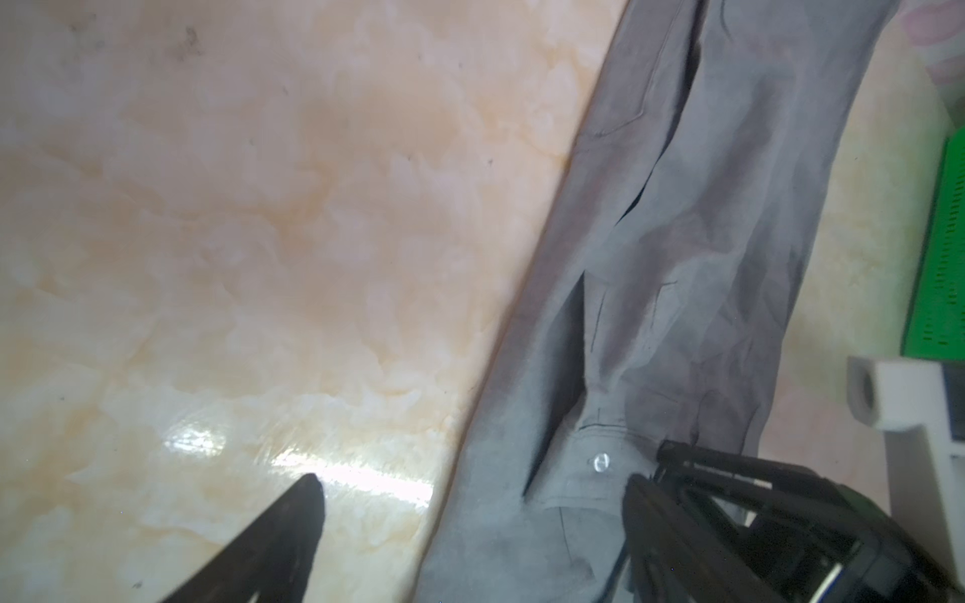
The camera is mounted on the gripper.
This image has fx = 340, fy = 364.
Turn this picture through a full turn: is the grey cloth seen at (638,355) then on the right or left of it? Right.
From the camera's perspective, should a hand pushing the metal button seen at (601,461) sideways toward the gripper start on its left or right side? Right.
